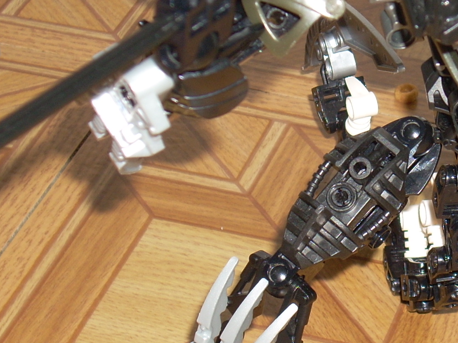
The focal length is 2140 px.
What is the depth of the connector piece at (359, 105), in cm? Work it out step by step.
Endpoints: (355, 76), (355, 135)
Actual size ≈ 1.9 cm
Size in pixels = 135 - 76 = 59 px
Depth = focal length × actual size / size in pixels = 2140 × 1.9 / 59 = 68.9 cm
